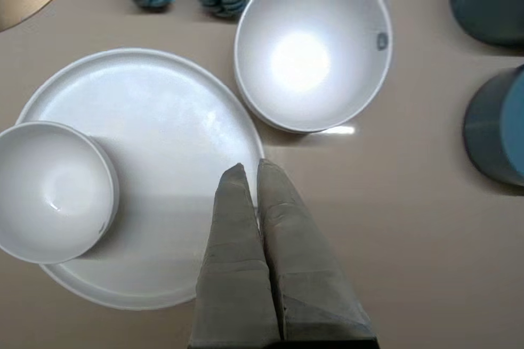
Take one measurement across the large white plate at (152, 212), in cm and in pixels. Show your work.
Physical span ~ 25.0 cm
Edge pixels: (125, 48), (168, 306)
Span in the image = sqrt((168 - 125)**2 + (306 - 48)**2) = 262 px
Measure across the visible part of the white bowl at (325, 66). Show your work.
Physical span ~ 11.4 cm
Edge pixels: (234, 66), (388, 66)
Span in the image = 388 - 234 = 154 px
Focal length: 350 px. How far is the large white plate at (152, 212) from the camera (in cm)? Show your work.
Depth = focal length * physical span / span in the image = 350 * 25.0 / 262 = 33.4 cm
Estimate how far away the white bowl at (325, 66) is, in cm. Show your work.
Depth = focal length * physical span / span in the image = 350 * 11.4 / 154 = 25.9 cm
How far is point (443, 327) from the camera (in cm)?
36.1
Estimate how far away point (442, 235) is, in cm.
35.2
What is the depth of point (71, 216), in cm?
34.3
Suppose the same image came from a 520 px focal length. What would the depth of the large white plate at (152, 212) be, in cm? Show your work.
Depth = focal length * physical span / span in the image = 520 * 25.0 / 262 = 49.6 cm
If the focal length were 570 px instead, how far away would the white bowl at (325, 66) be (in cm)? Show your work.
Depth = focal length * physical span / span in the image = 570 * 11.4 / 154 = 42.2 cm
